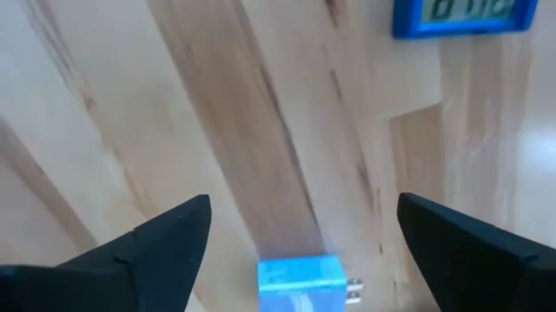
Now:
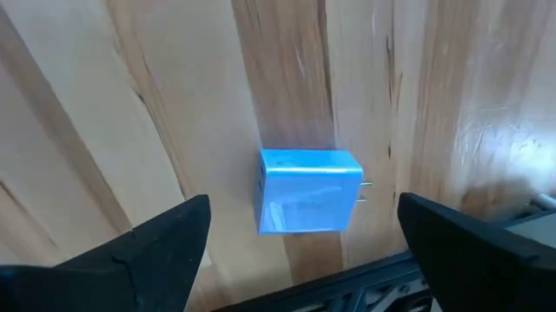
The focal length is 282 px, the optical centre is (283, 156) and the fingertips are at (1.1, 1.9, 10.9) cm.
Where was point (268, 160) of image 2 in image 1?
[262, 277]
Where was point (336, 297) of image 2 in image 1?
out of view
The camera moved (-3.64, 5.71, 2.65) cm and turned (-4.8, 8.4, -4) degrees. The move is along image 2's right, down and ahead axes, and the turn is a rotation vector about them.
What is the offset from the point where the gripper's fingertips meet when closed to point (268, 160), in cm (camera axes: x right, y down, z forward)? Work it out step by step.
Match in image 1: (262, 277)
Lens distortion: small
Without the rotation = (262, 277) rotated by (4.8, -8.4, 4) degrees = (213, 249)
Parallax in y = 249 − 160 = 89 px
Pixels from centre = 249 − 156 = 93 px
Depth = (focal length × move down − pixels from centre × move ahead) ÷ parallax = (282 × 5.71 − 93 × 2.65) ÷ 89 = (1610.22 − 246.45) ÷ 89 = 1363.77 ÷ 89 = 15.3 cm
Right of the camera = (x − centre x) × depth ÷ focal length = (268 − 283) × 15.3 ÷ 282 = -0.8 cm
Down from the camera = (y − centre y) × depth ÷ focal length = (160 − 156) × 15.3 ÷ 282 = 0.2 cm
Offset = (right, down, depth) − fingertips = (-0.8, 0.2, 15.3) − (1.1, 1.9, 10.9) = (-1.9, -1.7, 4.4) cm
If I closed now, would that point be between the fingertips? no
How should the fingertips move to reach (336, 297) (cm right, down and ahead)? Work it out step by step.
Match in image 1: out of view, so can't triangulate
Depth by eye ≈ 22.8 cm
Right of the camera ≈ 4.4 cm
Down from the camera ≈ 11.5 cm
Offset = (right, down, depth) − fingertips = (4.4, 11.5, 22.8) − (1.1, 1.9, 10.9) = (3.3, 9.6, 11.9) cm
If I closed now, would that point be between the fingertips? no
